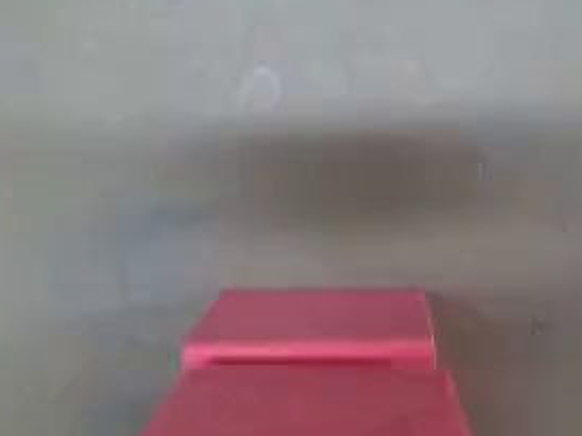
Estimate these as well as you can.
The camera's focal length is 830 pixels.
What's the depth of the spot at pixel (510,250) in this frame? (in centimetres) 24.7 cm.
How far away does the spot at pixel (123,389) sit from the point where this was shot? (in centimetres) 26.3 cm.
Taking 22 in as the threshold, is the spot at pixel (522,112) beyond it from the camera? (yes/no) No.
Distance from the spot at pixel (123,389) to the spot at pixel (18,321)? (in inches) 1.5 in.
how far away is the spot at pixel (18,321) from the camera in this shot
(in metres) 0.263 m.
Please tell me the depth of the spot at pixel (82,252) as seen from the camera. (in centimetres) 25.8 cm.
